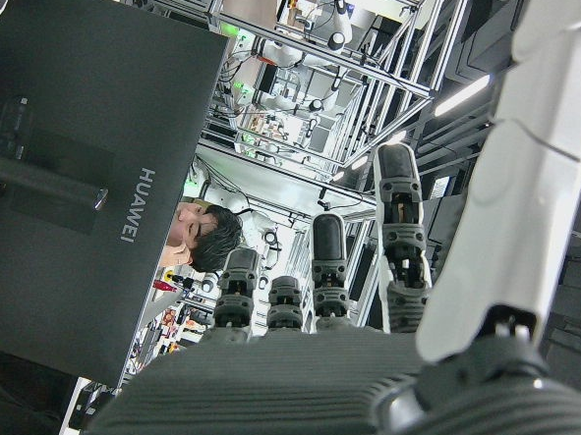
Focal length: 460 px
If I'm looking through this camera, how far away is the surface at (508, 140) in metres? 0.09
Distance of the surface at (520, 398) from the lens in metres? 0.07
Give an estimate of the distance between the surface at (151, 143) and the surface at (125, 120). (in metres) 0.05
